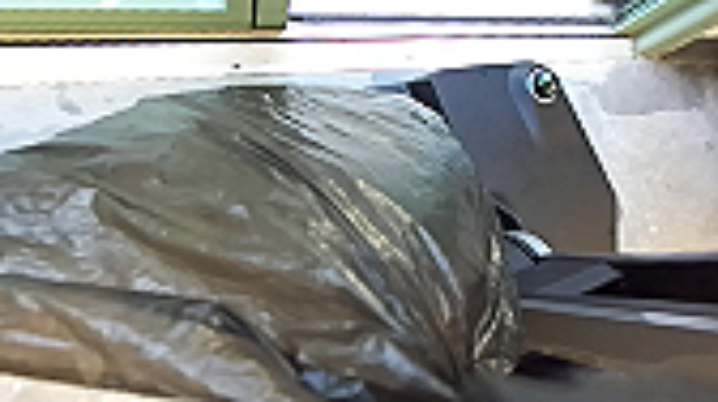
**Question:** From this vantage point, how far off is the spot at 459,79, in m? Tell me briefly.
**Answer:** Depth: 0.569 m.

**Question:** quick q: the spot at 369,233 farther from cam than the spot at 203,66? True or false?
**Answer:** False.

**Question:** From where this photo was taken, how far away is the spot at 673,40, in m? Tell me briefly.
**Answer:** Around 1.156 m.

**Question:** Would you say the spot at 596,70 is behind the spot at 596,241, depth-wise, from the camera's view? True or false?
**Answer:** True.

